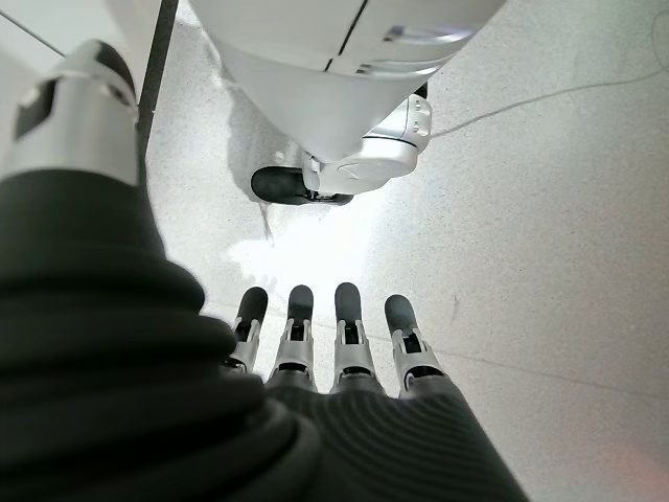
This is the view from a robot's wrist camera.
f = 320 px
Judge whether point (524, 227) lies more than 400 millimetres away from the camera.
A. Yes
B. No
A. Yes
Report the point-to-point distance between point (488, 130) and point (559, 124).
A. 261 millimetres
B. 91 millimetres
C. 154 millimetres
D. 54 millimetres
C. 154 millimetres
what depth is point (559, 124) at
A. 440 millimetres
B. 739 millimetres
B. 739 millimetres
